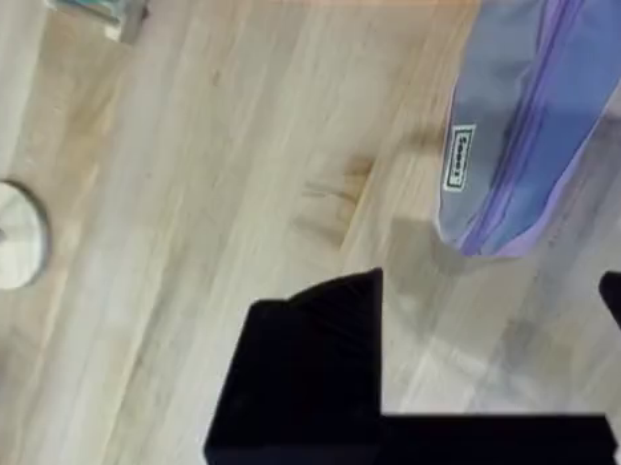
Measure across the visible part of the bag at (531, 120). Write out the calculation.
True size ≈ 8.1 cm
Endpoints: (452, 98), (590, 137)
Size in pixels = sqrt((590 - 452)^2 + (137 - 98)^2) = 143 px
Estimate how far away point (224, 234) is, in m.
0.40
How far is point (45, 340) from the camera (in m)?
0.46
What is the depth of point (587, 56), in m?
0.24
